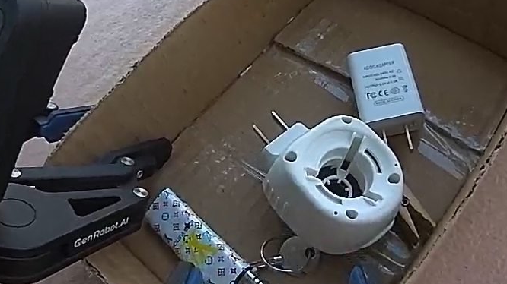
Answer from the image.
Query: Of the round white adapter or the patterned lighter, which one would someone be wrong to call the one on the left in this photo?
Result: The round white adapter.
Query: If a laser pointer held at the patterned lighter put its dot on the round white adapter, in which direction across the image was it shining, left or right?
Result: Right.
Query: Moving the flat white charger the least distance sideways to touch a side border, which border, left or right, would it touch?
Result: Right.
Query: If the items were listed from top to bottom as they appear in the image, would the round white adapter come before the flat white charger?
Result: No.
